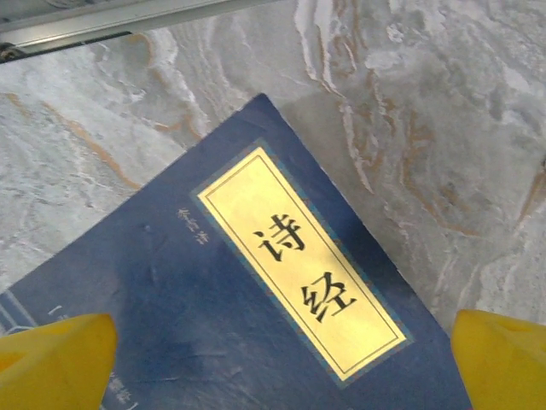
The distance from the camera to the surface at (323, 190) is 12.4cm.
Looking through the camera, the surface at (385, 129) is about 15.6cm away.
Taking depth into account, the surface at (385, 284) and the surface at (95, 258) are 10.9cm apart.
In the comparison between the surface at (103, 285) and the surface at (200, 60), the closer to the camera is the surface at (103, 285).
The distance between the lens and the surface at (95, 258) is 12.5cm.
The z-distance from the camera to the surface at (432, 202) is 15.5cm.
